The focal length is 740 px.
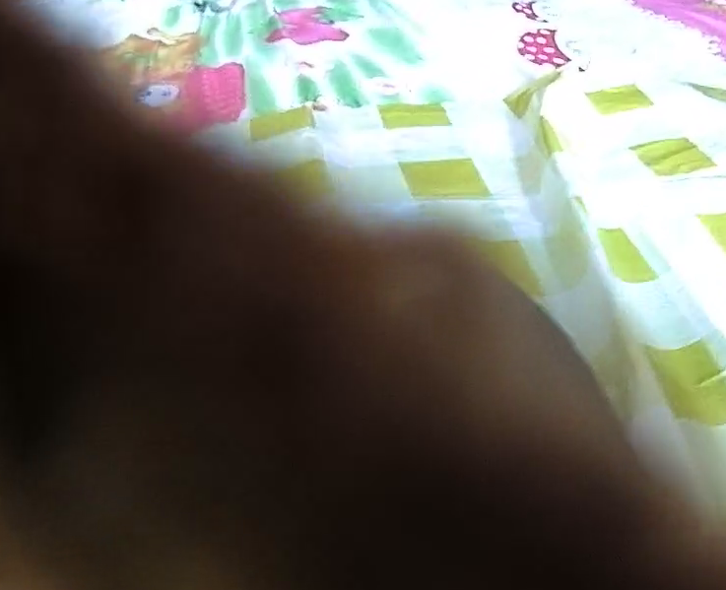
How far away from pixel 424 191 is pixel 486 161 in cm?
6.9

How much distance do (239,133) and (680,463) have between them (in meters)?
0.433

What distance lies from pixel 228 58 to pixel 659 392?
0.602 meters

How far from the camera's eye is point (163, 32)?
0.881 m

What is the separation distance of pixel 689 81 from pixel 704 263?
1.081ft

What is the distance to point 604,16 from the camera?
849 millimetres

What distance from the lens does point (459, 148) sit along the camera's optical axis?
0.556 meters

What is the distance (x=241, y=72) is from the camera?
2.369 feet

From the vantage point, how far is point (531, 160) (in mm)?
530

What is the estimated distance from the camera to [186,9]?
38.30 inches

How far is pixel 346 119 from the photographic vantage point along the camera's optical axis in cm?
60.0

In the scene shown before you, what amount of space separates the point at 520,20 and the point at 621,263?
0.485 meters

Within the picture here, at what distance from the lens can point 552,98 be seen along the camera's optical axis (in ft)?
1.909

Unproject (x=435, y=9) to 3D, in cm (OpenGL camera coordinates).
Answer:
(9.1, 36.0, -87.3)

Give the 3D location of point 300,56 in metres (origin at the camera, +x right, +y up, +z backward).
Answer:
(-0.064, 0.250, -0.741)

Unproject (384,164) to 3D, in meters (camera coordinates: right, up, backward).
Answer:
(0.016, 0.095, -0.533)

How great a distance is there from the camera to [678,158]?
0.531 meters
